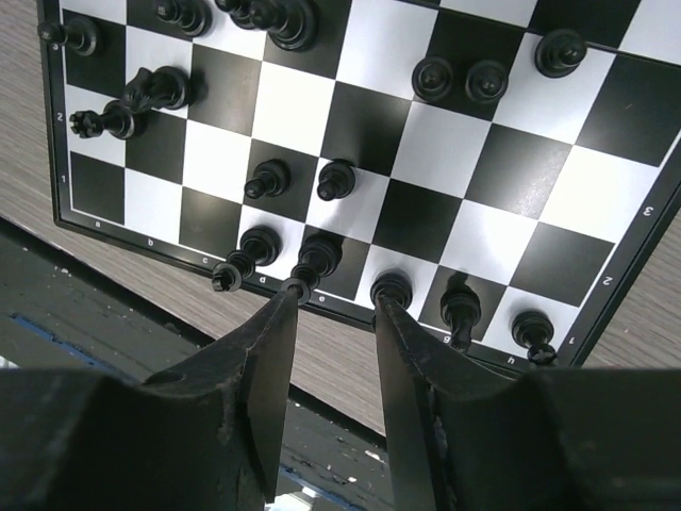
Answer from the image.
[request] Judging from the image, how far is the board at pixel (484, 240) from the spot at (538, 66)?
Options: 52 centimeters | 13 centimeters | 7 centimeters | 27 centimeters
[reply] 7 centimeters
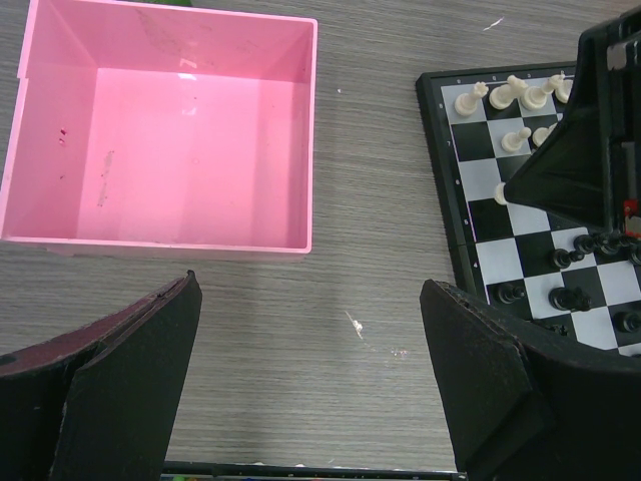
[request] Judging from the image, how far is the pink tray at pixel (161, 131) from the board at pixel (471, 230)?
Options: 25 centimeters | 36 centimeters | 17 centimeters | 11 centimeters
[reply] 25 centimeters
